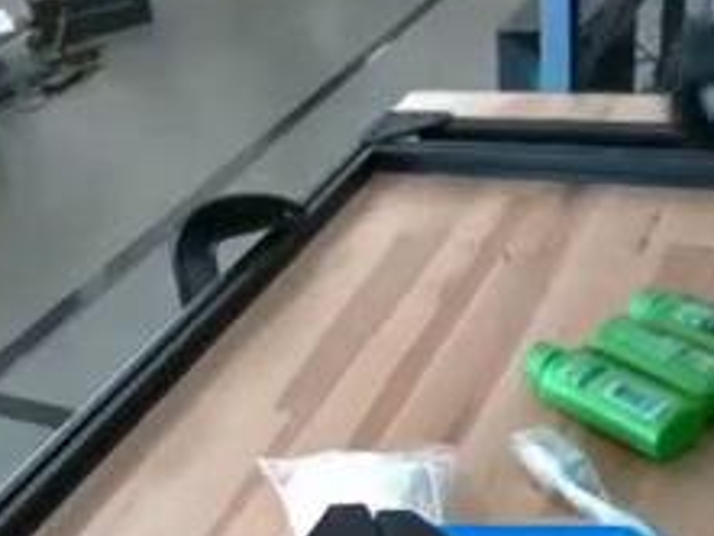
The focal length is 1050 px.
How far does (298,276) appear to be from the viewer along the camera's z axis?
750mm

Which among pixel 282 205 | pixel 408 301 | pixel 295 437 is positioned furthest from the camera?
pixel 282 205

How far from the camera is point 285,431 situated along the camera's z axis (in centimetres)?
58.2

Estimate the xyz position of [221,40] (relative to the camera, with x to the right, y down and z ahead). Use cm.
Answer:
(-65.9, -106.9, 509.5)

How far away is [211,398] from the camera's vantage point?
61.7 centimetres

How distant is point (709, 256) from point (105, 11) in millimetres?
5088

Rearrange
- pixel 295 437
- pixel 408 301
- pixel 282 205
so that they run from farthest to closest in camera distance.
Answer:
pixel 282 205, pixel 408 301, pixel 295 437

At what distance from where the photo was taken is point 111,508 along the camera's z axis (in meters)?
0.533

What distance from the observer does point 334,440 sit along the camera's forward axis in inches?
22.34

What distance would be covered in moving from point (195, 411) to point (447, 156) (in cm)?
36.5

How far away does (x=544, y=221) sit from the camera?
2.577 feet

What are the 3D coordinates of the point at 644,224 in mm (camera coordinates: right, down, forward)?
(200, -28, 761)

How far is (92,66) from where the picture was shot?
4966 millimetres

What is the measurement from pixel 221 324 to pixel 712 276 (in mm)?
315

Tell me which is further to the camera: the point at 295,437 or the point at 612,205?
the point at 612,205

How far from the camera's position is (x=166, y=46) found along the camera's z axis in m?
5.119

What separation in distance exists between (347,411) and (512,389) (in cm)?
9.4

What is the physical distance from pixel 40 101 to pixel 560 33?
317.3 cm

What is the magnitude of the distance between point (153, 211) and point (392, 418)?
9.330 ft

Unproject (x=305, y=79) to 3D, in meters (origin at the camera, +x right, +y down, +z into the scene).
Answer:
(-0.224, -0.758, 4.380)

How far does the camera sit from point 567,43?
1.964m

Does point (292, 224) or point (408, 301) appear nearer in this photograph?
point (408, 301)
